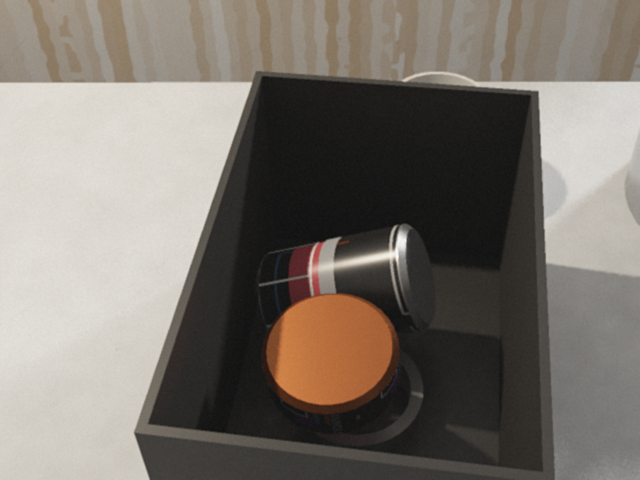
Q1. Need depth of the can near (331,363) from the camera.
A) 96.0 centimeters
B) 325.8 centimeters
C) 176.9 centimeters
D) 52.1 centimeters
A1. D

Q2. please estimate depth for the spot at pixel (250,397)
A) 62.9 centimeters
B) 314.8 centimeters
C) 107.6 centimeters
D) 184.1 centimeters
A2. A

Q3. How far is the can near (331,363) located from the spot at pixel (363,344)?
A) 4.9 centimeters
B) 2.3 centimeters
C) 1.1 centimeters
D) 10.5 centimeters
A3. B

Q4. What's the as-the-crow-flies distance from the spot at pixel (319,294) to the spot at pixel (638,311)?
A) 41.9 centimeters
B) 27.1 centimeters
A4. B

Q5. Compute the depth of the spot at pixel (638,311) in camera coordinates.
A) 139.5 centimeters
B) 285.9 centimeters
C) 68.1 centimeters
D) 586.0 centimeters
A5. C

